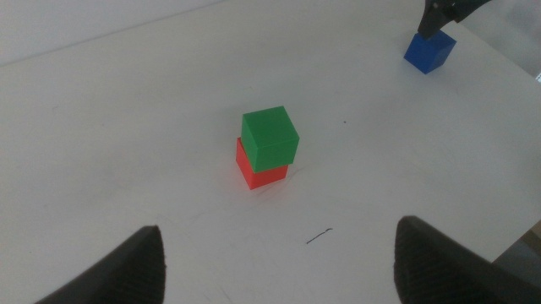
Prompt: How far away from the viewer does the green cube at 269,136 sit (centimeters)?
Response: ~42.1 cm.

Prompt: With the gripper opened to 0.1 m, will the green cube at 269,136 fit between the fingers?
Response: Yes.

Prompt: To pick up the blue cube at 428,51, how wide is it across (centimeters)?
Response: ~6.5 cm.

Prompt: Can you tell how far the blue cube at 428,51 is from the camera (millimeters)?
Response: ~640 mm.

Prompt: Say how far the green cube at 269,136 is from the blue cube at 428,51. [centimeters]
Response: ~37.6 cm.

